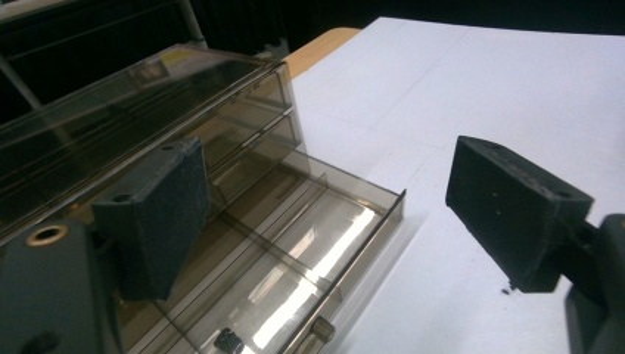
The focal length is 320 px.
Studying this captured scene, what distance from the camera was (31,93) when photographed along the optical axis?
118.6 cm

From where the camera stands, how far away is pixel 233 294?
0.21 metres

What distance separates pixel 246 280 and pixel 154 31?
1.52m

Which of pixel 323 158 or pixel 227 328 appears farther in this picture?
pixel 323 158

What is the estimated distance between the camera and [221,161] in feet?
0.65

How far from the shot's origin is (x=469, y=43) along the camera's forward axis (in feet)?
1.40

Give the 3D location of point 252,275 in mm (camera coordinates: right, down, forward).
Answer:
(-41, 66, 217)

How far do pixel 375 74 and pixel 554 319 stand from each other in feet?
1.02

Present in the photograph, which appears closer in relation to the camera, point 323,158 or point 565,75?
point 323,158

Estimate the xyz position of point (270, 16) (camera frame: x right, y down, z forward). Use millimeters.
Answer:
(-245, -927, 1841)

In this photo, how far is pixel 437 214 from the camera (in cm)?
23.1

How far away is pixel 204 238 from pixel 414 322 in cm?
15.7

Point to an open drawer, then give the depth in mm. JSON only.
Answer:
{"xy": [310, 244], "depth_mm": 229}

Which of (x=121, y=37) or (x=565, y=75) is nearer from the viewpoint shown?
(x=565, y=75)

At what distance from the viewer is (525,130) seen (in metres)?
0.28

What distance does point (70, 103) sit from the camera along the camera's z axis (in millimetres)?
231

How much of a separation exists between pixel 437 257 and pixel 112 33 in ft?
5.02

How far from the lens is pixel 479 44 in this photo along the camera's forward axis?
1.372ft
